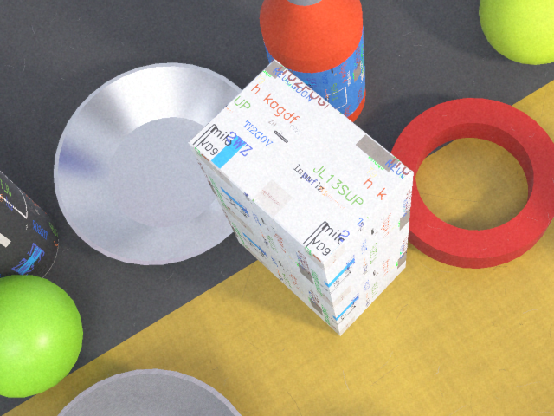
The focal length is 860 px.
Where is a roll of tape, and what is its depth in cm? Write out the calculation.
Pixel: (503, 133)
Endpoints: (472, 98), (472, 268)
Apparent span = 268 - 98 = 170 px
Real span: about 11.6 cm
Distance = focal length * real span / apparent span = 860 * 11.6 / 170 = 58.7 cm
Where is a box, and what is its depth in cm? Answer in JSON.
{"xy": [308, 194], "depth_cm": 41.7}
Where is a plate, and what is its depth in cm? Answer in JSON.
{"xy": [143, 165], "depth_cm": 61.6}
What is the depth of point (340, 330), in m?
0.548
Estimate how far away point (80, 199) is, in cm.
59.8
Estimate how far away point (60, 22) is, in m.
0.671
